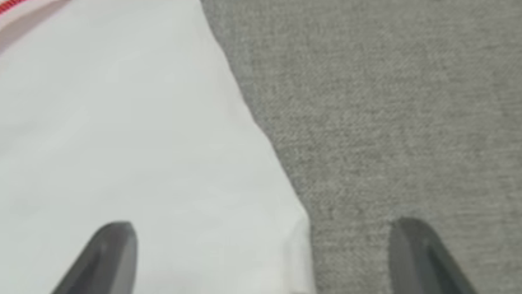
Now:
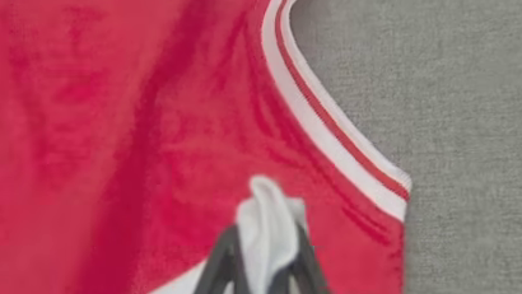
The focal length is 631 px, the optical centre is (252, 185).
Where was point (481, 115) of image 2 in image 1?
[315, 29]
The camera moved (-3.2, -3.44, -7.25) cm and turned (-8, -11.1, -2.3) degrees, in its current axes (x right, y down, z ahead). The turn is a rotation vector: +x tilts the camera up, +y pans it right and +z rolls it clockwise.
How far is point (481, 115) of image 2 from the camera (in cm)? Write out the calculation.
Match in image 1: (315, 29)
Lens distortion: small
With the camera's turn undone = (315, 29) rotated by (8, 11.1, 2.3) degrees = (458, -72)
Shift in y = -72 - 115 = -187 px
Pixels from centre = -72 - 185 = -257 px
Depth = (focal length * move down - pixels from centre * move ahead) / shift = (631 * (-3.44) - (-257) * (-7.25)) / (-187) = (-2170.64 - 1863.25) / (-187) = -4033.89 / (-187) = 21.6 cm
